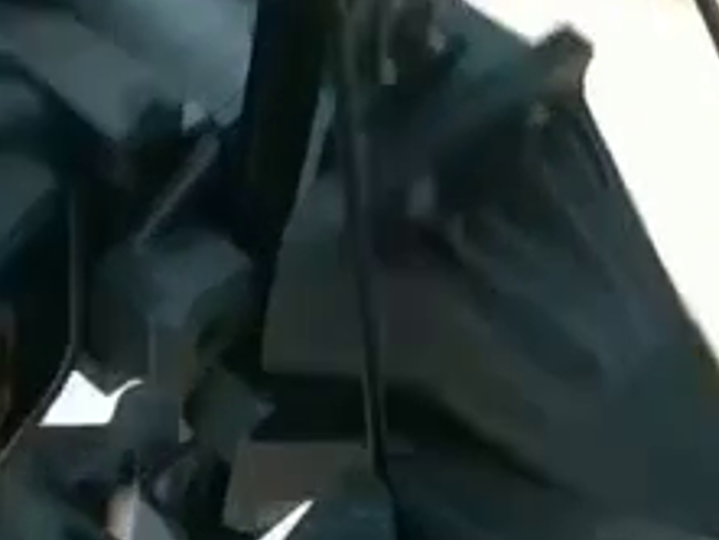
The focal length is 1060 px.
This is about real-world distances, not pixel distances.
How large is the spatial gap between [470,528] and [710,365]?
80mm

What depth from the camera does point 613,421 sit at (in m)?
0.143

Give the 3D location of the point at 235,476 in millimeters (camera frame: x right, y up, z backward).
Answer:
(-23, -37, -189)

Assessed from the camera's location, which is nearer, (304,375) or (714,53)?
(304,375)

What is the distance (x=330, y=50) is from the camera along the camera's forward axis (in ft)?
0.429

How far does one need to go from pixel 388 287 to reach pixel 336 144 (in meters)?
0.021

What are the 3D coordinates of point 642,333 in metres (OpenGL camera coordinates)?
(0.038, -0.009, -0.146)

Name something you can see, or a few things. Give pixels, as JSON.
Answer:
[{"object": "thin black strip", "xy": [372, 378]}]

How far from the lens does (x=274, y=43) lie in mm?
135

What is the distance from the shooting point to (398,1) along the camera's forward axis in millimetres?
134

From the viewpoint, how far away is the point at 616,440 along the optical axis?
14.2 cm

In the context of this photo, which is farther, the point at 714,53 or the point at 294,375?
the point at 714,53

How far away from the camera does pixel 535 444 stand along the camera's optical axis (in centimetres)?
14.3

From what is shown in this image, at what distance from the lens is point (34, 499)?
1.062ft

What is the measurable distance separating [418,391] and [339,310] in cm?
1.7

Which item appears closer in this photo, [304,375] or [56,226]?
[56,226]

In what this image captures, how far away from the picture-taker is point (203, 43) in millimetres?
155
